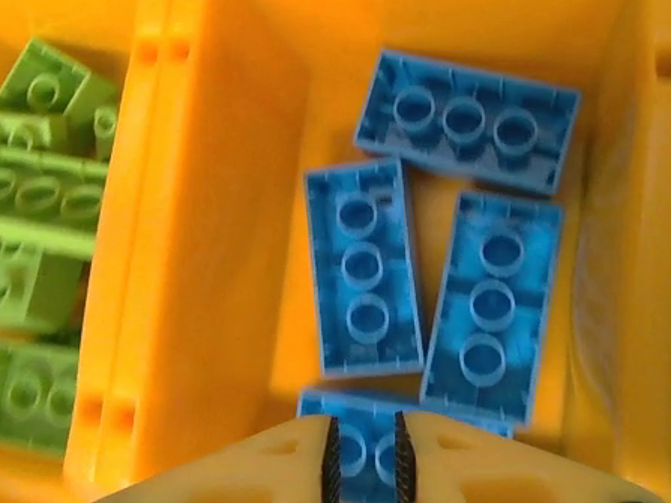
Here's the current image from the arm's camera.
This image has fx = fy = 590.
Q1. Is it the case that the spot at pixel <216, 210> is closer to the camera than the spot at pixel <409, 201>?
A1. Yes

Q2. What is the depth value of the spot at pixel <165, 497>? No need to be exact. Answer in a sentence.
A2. The spot at pixel <165, 497> sits 7 centimeters from the camera.

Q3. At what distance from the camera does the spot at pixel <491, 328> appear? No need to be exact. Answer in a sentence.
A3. The range from the camera to the spot at pixel <491, 328> is 17 centimeters.

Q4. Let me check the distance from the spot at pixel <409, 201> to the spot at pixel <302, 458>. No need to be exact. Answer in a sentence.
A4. The spot at pixel <409, 201> and the spot at pixel <302, 458> sit about 12 centimeters from each other.

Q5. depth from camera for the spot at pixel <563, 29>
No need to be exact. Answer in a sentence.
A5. The range from the camera to the spot at pixel <563, 29> is 15 centimeters.

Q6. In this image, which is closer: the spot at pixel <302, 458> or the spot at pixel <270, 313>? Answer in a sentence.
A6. Of the spot at pixel <302, 458> and the spot at pixel <270, 313>, the lower depth value goes to the spot at pixel <302, 458>.

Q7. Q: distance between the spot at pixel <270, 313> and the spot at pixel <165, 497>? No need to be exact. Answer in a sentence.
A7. The 3D distance between the spot at pixel <270, 313> and the spot at pixel <165, 497> comes to 14 centimeters.

